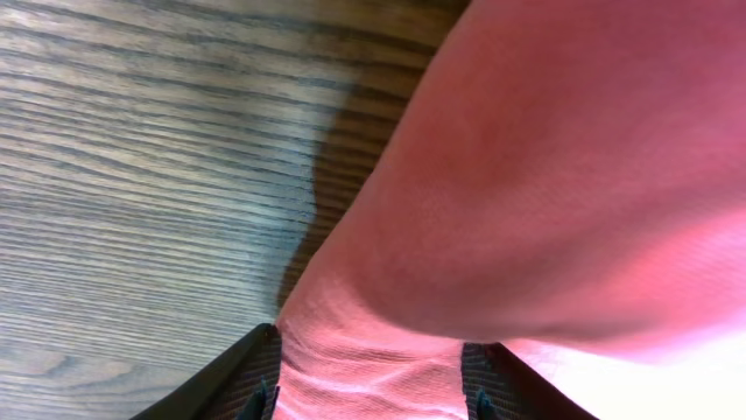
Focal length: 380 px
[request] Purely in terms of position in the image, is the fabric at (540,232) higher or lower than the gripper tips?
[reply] Higher
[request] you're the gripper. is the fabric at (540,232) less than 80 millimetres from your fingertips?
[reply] Yes
